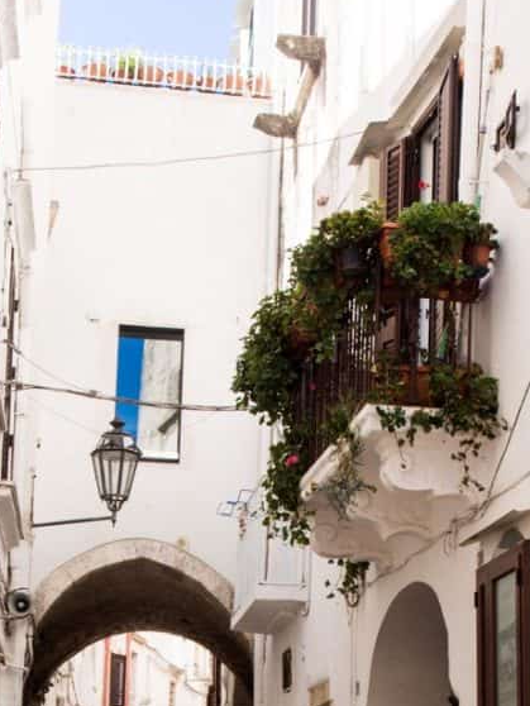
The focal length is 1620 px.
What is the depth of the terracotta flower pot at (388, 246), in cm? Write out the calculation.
Edge pixels: (390, 220), (384, 265)
Real span ≈ 24.6 cm
Apparent span = √((390 - 384)² + (265 - 220)²) = 45 px
Distance = focal length × real span / apparent span = 1620 × 24.6 / 45 = 885.6 cm
